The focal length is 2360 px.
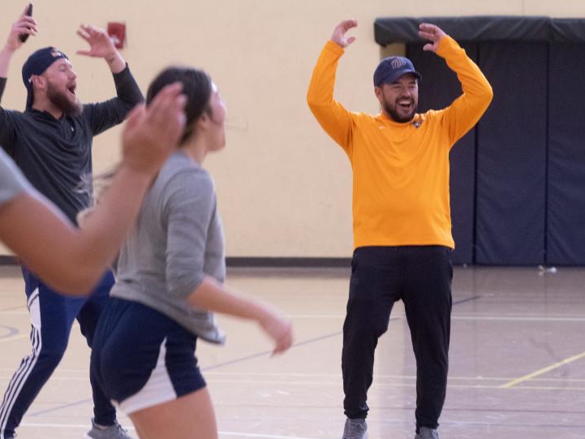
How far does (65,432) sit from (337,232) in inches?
864

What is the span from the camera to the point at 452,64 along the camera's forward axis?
1169 cm

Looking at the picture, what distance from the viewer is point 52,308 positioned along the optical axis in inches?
422

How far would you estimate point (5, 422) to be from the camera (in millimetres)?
10948

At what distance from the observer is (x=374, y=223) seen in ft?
36.9

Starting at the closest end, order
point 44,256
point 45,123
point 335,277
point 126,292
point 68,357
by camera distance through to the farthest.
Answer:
1. point 44,256
2. point 126,292
3. point 45,123
4. point 68,357
5. point 335,277

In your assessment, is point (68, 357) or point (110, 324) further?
point (68, 357)

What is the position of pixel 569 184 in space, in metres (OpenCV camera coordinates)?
(4.20, -0.53, 35.74)

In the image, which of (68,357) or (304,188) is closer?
(68,357)

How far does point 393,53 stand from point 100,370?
28.8 m

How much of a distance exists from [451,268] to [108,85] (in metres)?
23.6

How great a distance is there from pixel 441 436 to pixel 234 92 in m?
22.4

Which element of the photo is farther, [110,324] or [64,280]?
[110,324]

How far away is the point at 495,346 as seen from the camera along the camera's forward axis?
61.6ft

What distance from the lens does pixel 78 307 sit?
1077 centimetres

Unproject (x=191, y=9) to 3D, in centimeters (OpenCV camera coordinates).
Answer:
(-148, -306, 3435)

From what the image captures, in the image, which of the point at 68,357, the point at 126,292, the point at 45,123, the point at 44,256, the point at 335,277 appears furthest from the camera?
the point at 335,277

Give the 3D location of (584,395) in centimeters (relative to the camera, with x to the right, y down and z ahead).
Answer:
(179, 108, 1440)

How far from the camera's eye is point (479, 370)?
1643cm

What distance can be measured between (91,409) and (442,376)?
315 cm

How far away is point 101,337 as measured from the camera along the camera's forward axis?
21.0 ft

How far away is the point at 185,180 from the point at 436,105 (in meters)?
30.0

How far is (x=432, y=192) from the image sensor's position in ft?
37.0
